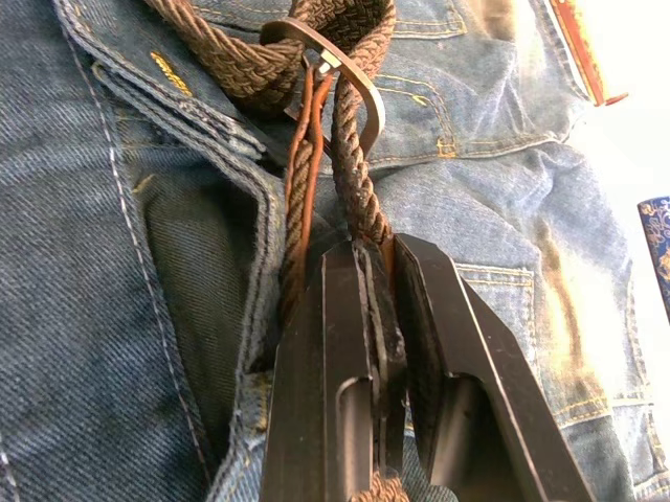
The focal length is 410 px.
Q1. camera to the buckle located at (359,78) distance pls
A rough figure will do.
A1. 10 centimeters

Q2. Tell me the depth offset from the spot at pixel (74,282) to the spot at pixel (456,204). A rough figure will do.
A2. 12 centimeters

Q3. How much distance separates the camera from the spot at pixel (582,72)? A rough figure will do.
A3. 47 centimeters

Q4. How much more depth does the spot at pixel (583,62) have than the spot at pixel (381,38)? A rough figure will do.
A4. 35 centimeters

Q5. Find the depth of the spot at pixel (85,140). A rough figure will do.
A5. 10 centimeters

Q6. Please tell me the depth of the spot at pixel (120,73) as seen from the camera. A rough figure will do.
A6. 10 centimeters

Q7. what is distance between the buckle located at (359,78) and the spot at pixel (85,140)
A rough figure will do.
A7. 7 centimeters

